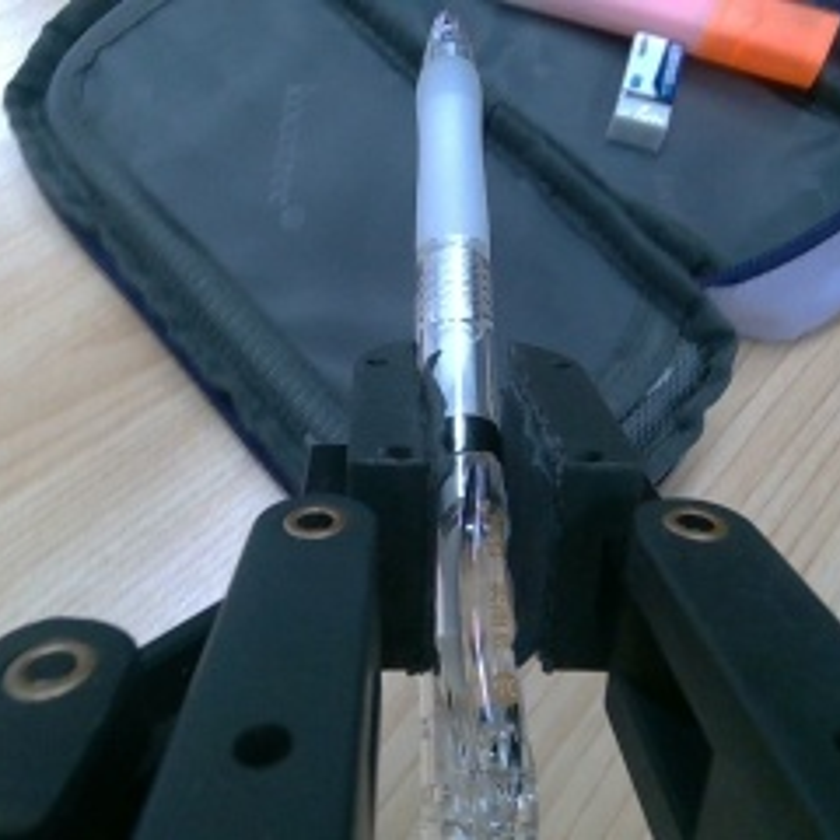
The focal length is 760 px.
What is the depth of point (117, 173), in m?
0.209
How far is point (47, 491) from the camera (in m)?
0.187
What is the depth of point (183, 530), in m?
0.185
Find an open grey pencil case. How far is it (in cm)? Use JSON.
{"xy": [250, 194], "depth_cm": 20.2}
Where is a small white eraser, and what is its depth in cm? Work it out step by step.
Pixel: (642, 92)
Opposite edges: (619, 84), (673, 98)
Span in pixels = √((673 − 619)² + (98 − 84)²) = 56 px
Actual span ≈ 1.8 cm
Depth = focal length × actual span ÷ span in pixels = 760 × 1.8 ÷ 56 = 24.4 cm
